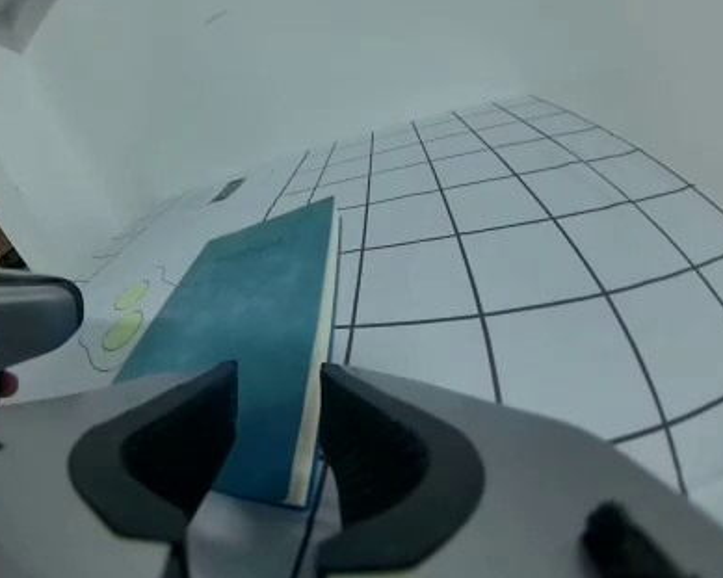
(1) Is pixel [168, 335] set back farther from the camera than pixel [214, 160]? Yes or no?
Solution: no
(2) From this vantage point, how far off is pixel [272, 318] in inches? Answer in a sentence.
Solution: I'd say 5.9 inches.
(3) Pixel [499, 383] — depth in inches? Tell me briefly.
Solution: Depth: 4.8 inches.
